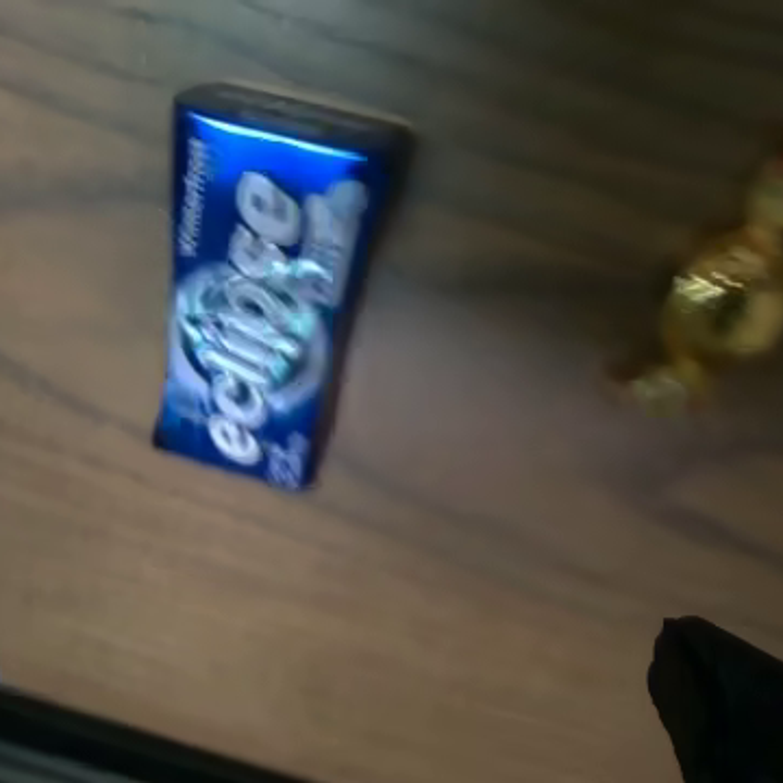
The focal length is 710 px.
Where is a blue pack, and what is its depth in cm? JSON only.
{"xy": [286, 162], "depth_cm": 11.9}
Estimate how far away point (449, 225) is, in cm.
14.1
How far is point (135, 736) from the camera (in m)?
0.254
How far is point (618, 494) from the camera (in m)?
0.166
